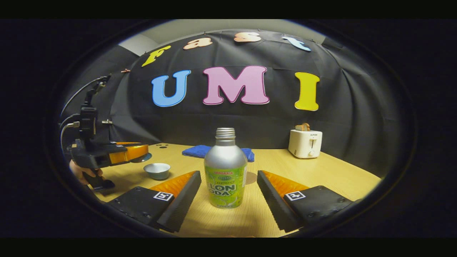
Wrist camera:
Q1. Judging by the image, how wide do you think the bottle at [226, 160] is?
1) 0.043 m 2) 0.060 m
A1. 2) 0.060 m

